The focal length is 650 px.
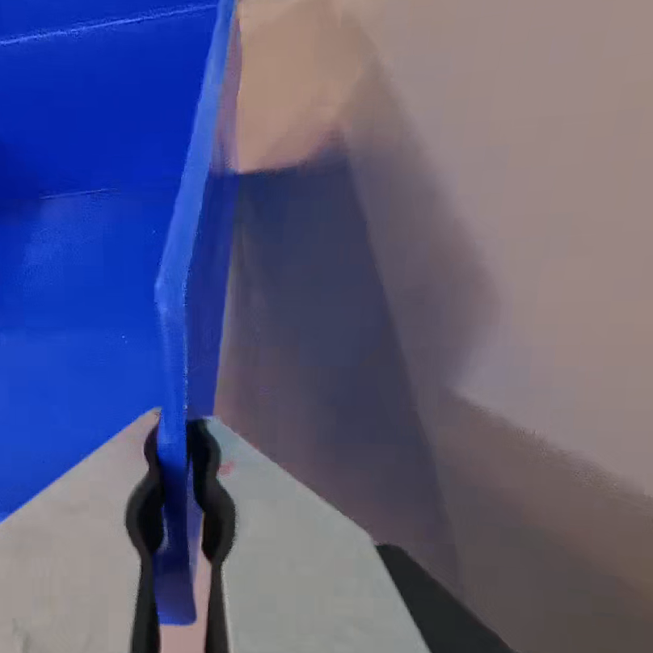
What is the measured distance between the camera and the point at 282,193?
336 mm

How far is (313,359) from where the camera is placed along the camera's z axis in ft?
0.866

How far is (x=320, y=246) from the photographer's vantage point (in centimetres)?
29.6

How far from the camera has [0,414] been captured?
22.1cm

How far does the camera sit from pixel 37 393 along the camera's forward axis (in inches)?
9.08

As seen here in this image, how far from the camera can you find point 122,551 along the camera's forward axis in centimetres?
8.4

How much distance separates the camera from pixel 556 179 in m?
0.233

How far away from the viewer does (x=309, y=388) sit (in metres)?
0.257

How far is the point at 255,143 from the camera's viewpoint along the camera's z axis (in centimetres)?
37.8
